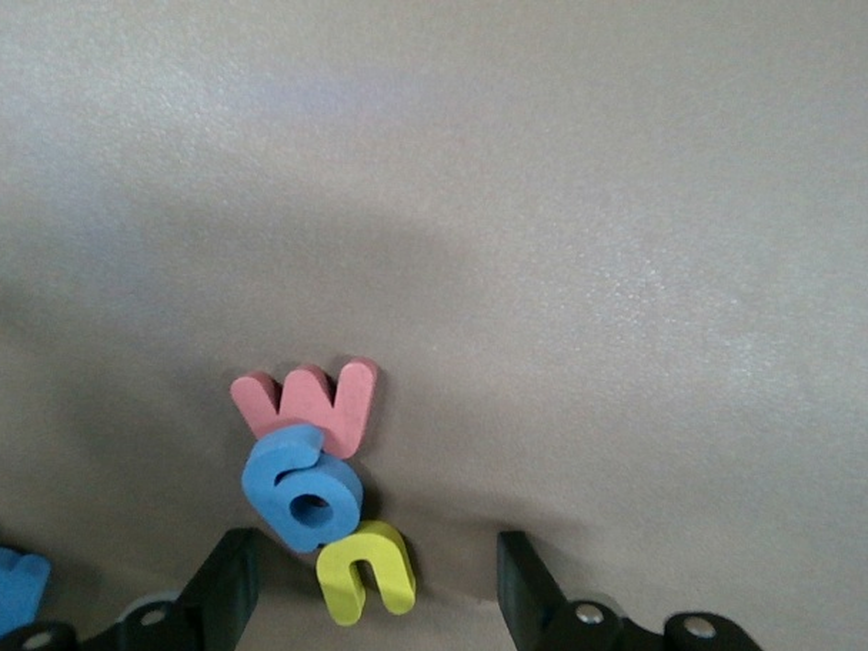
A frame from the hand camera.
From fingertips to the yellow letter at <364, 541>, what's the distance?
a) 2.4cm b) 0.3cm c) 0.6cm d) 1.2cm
a
